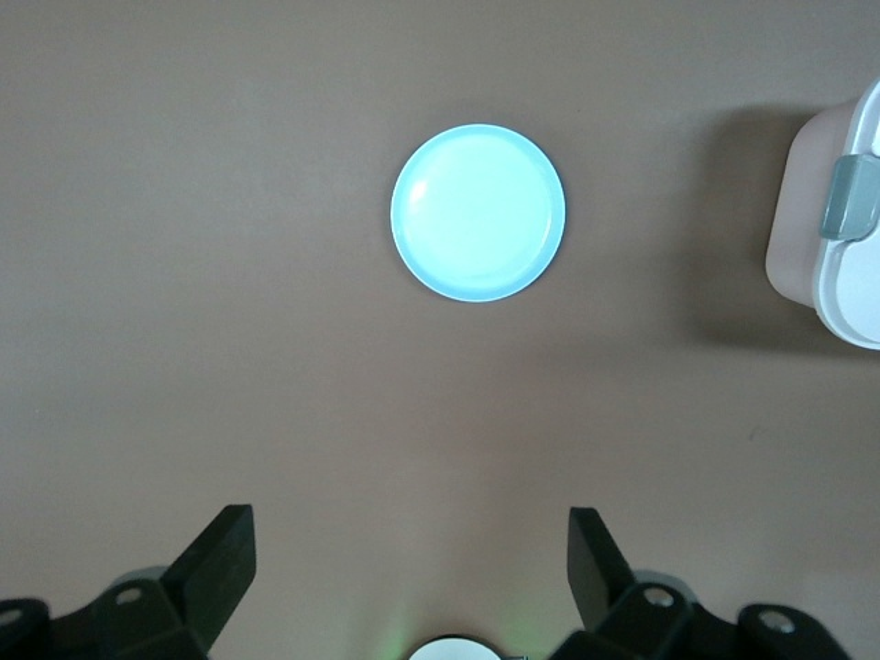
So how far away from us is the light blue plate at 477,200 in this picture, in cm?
57.7 cm

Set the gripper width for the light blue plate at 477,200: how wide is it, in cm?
18.5 cm

